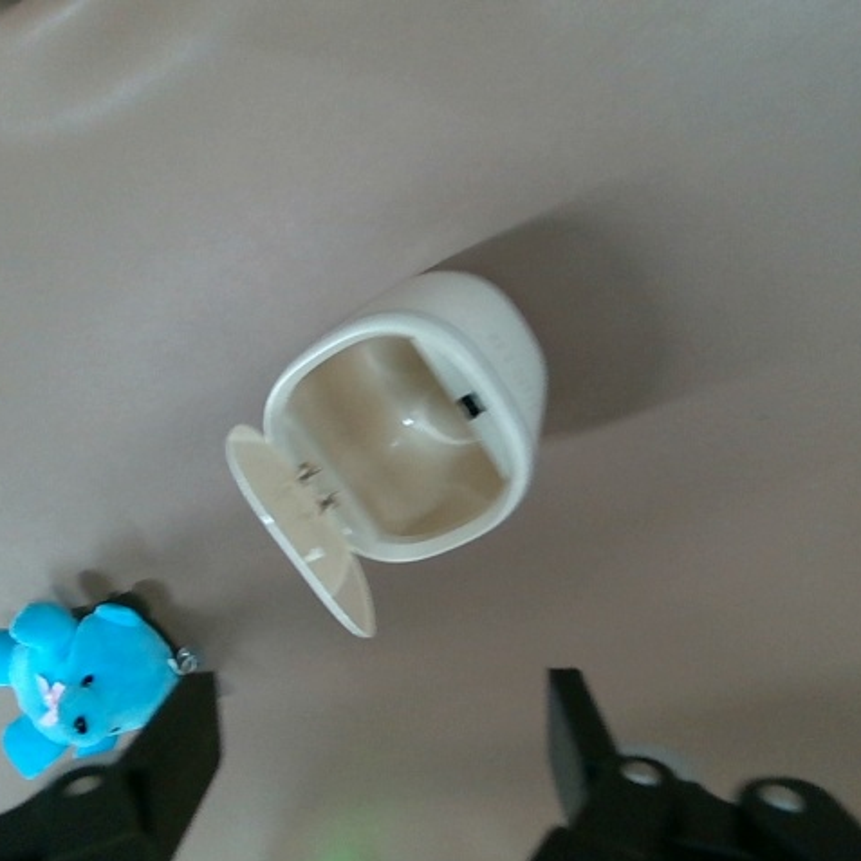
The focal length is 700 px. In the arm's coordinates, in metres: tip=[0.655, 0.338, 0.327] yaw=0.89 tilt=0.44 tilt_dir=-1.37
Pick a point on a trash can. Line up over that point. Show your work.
Trash can: pixel (412, 430)
Where the gripper would land: (566, 292)
Gap right in the picture ≈ -0.088 m
Gap up in the picture ≈ -0.082 m
Picture right, in the arm's axes = (cos(yaw), sin(yaw)) = (cos(0.89), sin(0.89)) = (0.629, 0.777)
Picture up, in the arm's axes = (-sin(yaw), cos(yaw)) = (-0.777, 0.629)
Move = gap right × picture right + gap up × picture up = -0.088 × (0.629, 0.777) + (-0.082) × (-0.777, 0.629) = (0.008, -0.120) m
Target = tip + move = (0.655, 0.338) + (0.008, -0.120) = (0.663, 0.218) m
Distance to move = √(0.008² + (-0.120)²) = 0.120 m
Lined up before moving (within 0.02 m)? 0.120 ≥ 0.02, so no
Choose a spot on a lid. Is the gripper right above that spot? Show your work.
Lid: pixel (302, 531)
Where the gripper would land: (566, 292)
Gap right in the picture ≈ -0.113 m
Gap up in the picture ≈ -0.092 m
Picture right, in the arm's axes = (cos(yaw), sin(yaw)) = (cos(0.89), sin(0.89)) = (0.629, 0.777)
Picture up, in the arm's axes = (-sin(yaw), cos(yaw)) = (-0.777, 0.629)
Move = gap right × picture right + gap up × picture up = -0.113 × (0.629, 0.777) + (-0.092) × (-0.777, 0.629) = (0.000, -0.146) m
Target = tip + move = (0.655, 0.338) + (0.000, -0.146) = (0.655, 0.192) m
Distance to move = √(0.000² + (-0.146)²) = 0.146 m
Lined up (within 0.02 m)? 0.146 ≥ 0.02, so no
